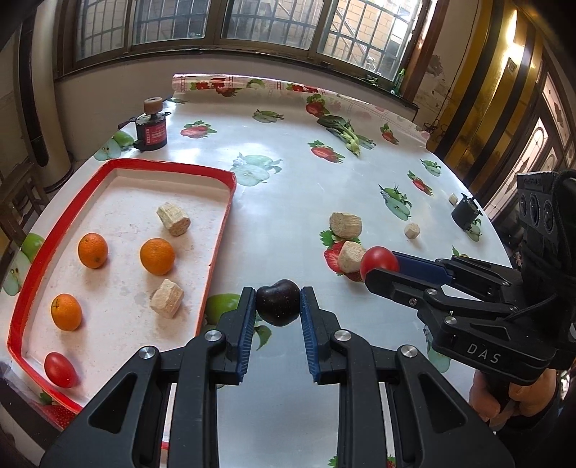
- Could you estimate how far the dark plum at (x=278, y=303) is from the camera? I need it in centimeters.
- 12.1 cm, roughly.
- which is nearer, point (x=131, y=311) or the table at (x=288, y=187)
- The closer one is point (x=131, y=311).
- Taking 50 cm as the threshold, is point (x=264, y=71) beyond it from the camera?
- Yes
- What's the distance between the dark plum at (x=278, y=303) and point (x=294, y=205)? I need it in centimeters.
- Roughly 20.0 cm in a straight line.
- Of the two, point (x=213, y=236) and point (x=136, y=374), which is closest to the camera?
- Point (x=136, y=374) is nearer.
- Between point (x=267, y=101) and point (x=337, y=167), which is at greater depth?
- Point (x=267, y=101) lies farther out.
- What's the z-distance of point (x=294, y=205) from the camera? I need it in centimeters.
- Depth: 30.3 cm.
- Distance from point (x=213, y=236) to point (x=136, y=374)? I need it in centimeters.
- About 19.5 cm, straight-line.
